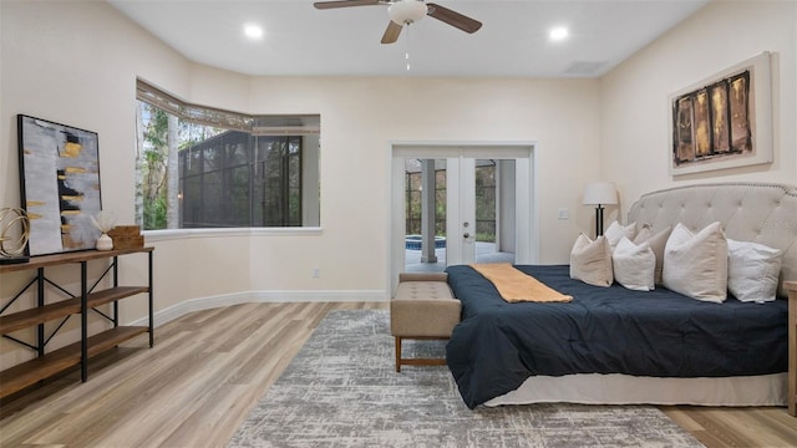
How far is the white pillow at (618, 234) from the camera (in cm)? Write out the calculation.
Edge pixels: (606, 239), (635, 223)
Real size ≈ 30.9 cm
Size in pixels = √((635 - 606)² + (239 - 223)²) = 33 px
Focal length ≈ 380 px
Depth = focal length · real size / size in pixels = 380 · 30.9 / 33 = 355.8 cm
